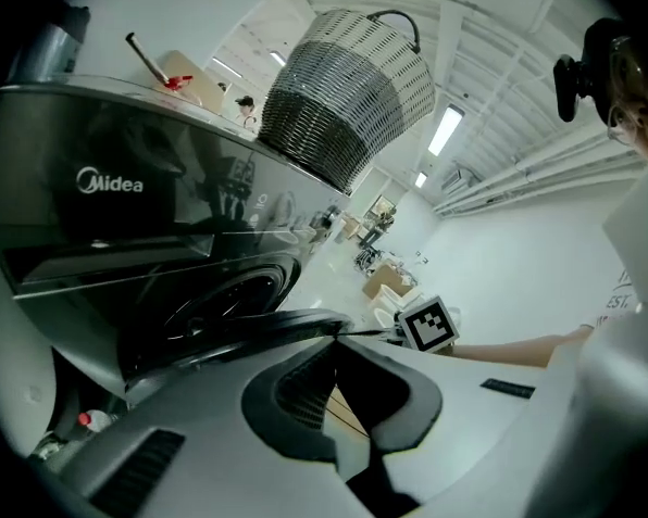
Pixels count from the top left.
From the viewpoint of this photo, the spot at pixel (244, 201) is 15 centimeters away.
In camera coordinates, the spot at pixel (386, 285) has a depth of 253 centimeters.
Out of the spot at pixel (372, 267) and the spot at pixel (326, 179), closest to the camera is the spot at pixel (326, 179).
